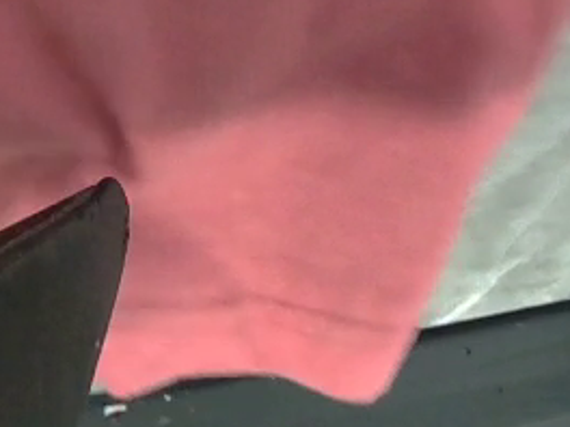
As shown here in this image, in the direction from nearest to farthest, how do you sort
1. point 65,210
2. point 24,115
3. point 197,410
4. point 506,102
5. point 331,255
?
point 65,210, point 24,115, point 506,102, point 331,255, point 197,410

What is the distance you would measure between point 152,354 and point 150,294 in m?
0.02

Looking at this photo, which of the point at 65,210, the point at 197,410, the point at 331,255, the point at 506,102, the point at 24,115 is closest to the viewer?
the point at 65,210

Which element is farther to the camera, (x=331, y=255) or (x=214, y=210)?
(x=331, y=255)

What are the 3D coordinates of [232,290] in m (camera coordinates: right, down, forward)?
(-0.012, 0.018, 0.210)

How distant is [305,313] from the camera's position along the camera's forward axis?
218 millimetres

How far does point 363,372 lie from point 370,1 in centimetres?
10.4

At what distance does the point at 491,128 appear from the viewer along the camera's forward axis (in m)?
0.19

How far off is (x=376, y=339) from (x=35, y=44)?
0.12m

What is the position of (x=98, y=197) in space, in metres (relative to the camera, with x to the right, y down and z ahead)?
(-0.030, -0.003, 0.143)

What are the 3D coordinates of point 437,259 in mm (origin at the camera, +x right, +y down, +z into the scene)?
(41, 12, 225)

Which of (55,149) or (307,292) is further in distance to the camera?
(307,292)

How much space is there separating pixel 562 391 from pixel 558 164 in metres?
0.13

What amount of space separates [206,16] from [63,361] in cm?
6.3

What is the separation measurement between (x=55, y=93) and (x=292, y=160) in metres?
0.05

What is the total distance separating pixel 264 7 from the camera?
6.04 inches

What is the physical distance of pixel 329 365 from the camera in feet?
0.73

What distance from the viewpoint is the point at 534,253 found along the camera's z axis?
0.24 m

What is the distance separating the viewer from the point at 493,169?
20.5cm

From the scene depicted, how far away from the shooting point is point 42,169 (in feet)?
0.56

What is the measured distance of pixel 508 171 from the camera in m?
0.21

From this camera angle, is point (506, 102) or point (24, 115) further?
point (506, 102)

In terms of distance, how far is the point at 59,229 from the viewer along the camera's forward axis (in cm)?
12.8
